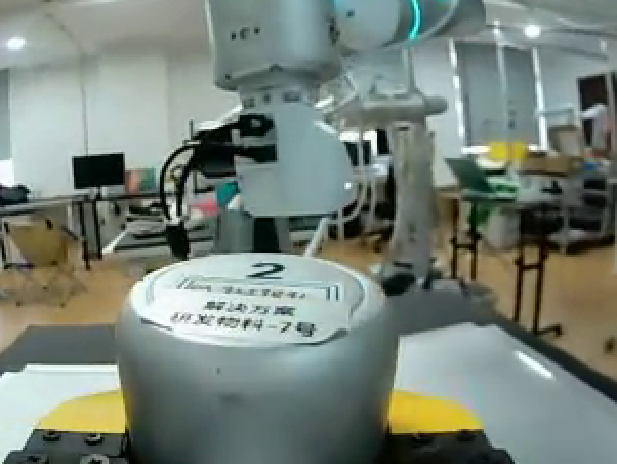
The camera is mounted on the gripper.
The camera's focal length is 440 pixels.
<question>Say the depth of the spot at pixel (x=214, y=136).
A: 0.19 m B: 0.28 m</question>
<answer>B</answer>
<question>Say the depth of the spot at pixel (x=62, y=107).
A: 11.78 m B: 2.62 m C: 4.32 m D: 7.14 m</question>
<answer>C</answer>
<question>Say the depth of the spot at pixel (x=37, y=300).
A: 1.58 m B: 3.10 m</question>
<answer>B</answer>
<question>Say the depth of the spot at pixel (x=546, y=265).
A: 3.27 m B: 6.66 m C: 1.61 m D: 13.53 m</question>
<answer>A</answer>
